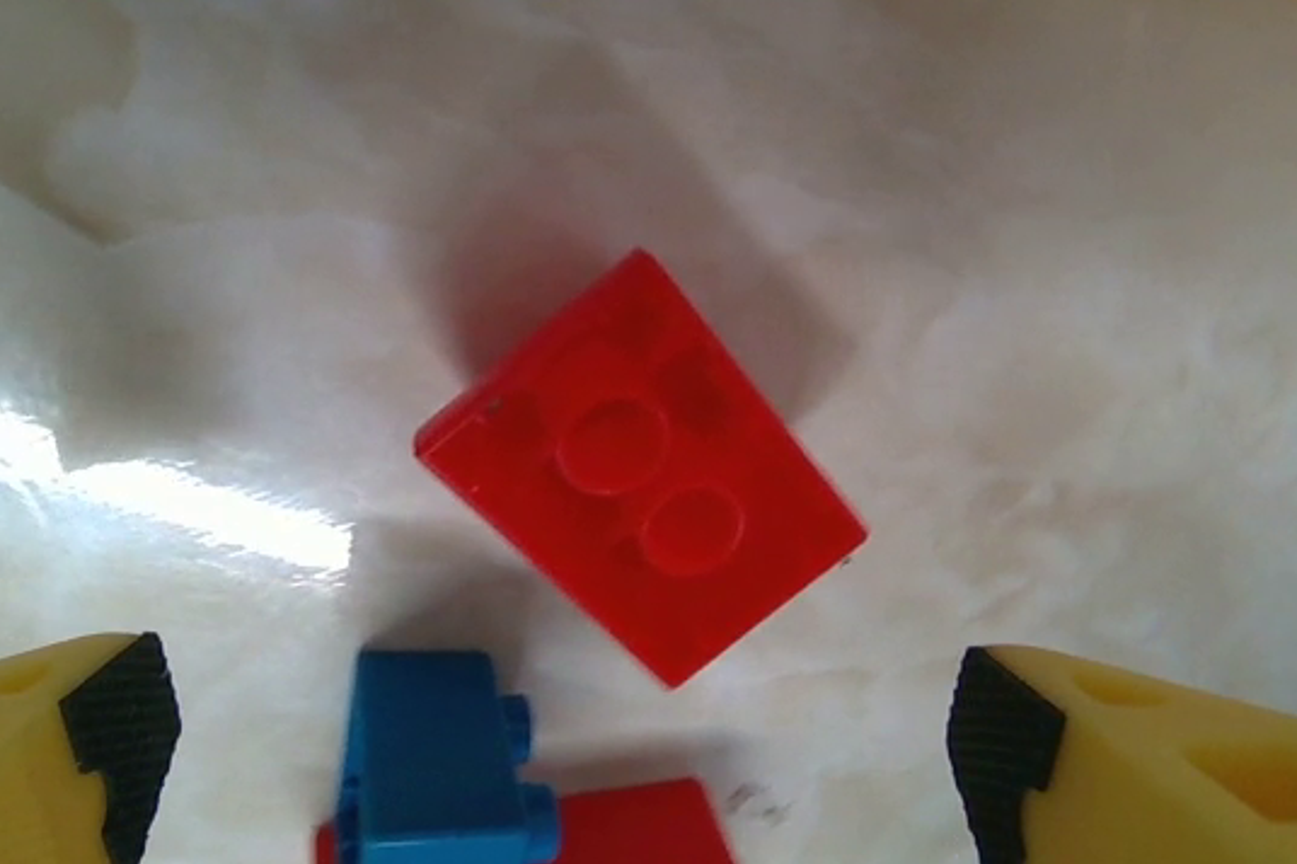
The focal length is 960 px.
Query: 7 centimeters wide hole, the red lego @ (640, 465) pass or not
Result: yep
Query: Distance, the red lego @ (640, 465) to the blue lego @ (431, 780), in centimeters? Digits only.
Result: 4.8
